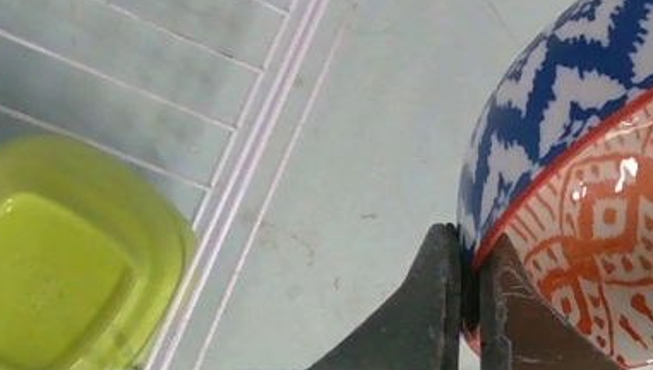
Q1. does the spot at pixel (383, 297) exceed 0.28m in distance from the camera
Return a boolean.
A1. True

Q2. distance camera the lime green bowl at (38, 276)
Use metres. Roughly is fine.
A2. 0.29

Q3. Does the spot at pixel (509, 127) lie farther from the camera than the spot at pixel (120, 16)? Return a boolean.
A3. False

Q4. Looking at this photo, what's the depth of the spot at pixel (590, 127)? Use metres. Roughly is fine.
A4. 0.10

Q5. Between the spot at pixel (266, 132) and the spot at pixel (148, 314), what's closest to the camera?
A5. spot at pixel (148, 314)

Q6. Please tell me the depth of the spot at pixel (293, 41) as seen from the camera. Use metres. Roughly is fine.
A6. 0.38

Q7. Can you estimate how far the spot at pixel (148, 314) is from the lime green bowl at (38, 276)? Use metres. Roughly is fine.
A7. 0.04

